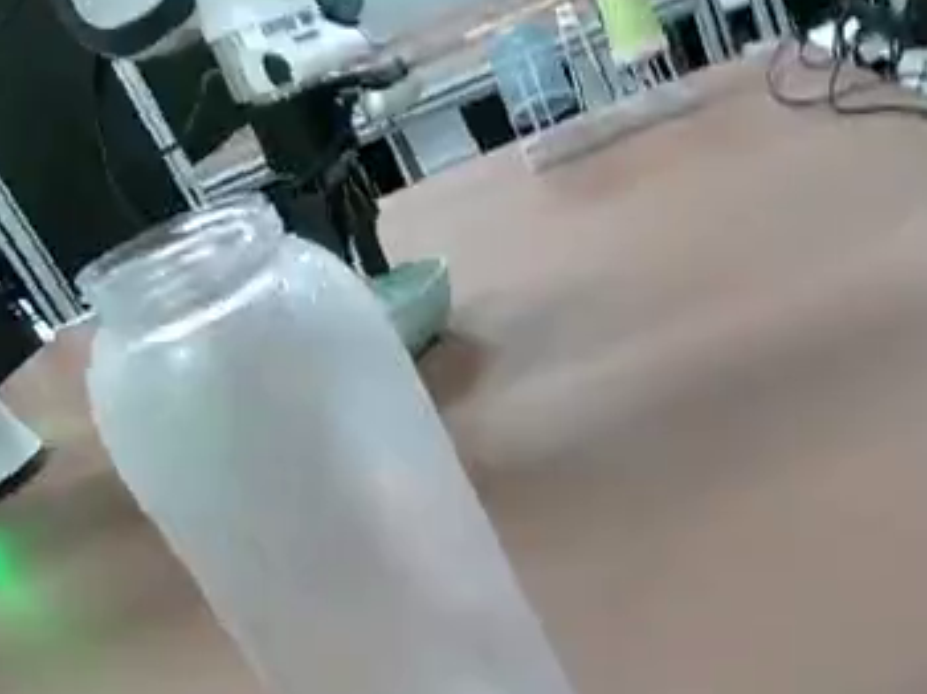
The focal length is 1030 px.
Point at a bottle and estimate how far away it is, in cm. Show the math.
Position in the image: (358, 544)
Edge pixels: (223, 625), (477, 498)
Size in the image = sqrt((477 - 223)^2 + (625 - 498)^2) = 284 px
Real size ≈ 8.2 cm
Distance from the camera = focal length * real size / size in the image = 1030 * 8.2 / 284 = 29.7 cm
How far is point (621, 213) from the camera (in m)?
1.009
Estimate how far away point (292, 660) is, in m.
0.297
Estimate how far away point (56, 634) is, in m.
0.646
